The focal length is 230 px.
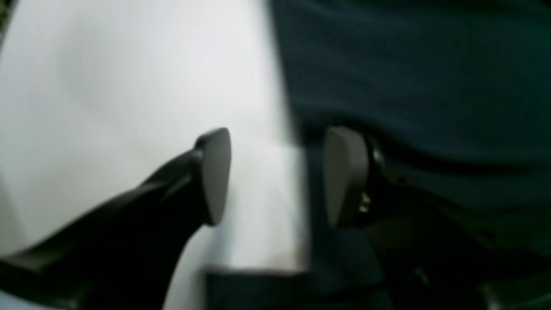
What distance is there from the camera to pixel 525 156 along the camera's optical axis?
0.427 feet

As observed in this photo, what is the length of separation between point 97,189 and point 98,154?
0.081ft

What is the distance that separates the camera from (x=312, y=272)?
0.133 meters

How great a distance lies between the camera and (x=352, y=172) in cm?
8.2

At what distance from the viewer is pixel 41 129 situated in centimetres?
17.3

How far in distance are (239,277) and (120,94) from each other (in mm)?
151

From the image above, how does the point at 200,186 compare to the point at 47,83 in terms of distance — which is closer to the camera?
the point at 200,186

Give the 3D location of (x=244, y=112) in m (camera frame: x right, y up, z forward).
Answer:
(-0.024, 0.030, 0.155)

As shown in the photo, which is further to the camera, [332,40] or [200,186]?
[332,40]

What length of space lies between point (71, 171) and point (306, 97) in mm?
174

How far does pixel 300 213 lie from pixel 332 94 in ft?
0.250

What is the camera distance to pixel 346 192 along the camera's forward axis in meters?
0.085

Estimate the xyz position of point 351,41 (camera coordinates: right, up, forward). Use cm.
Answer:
(4.6, 7.6, 15.2)

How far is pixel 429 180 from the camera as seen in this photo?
0.128 m

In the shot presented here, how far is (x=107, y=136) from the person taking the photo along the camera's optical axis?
16.5 centimetres

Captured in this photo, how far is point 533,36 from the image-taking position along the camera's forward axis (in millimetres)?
137

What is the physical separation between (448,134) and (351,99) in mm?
58

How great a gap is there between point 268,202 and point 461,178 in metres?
0.110

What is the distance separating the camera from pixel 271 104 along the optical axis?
0.153 metres

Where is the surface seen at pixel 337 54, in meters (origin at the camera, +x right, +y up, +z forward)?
(0.037, 0.067, 0.153)
